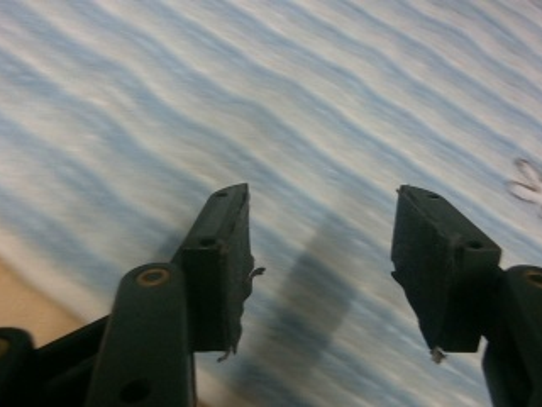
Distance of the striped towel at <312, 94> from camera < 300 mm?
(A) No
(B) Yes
B
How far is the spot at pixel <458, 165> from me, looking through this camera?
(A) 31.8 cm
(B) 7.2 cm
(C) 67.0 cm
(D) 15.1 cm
D
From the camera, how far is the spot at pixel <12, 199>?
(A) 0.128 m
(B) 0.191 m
A
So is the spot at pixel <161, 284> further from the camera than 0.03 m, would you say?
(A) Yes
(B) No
A
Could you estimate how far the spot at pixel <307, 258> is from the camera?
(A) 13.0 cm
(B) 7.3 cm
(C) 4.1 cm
A
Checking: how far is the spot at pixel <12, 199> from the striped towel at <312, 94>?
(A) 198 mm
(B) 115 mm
B
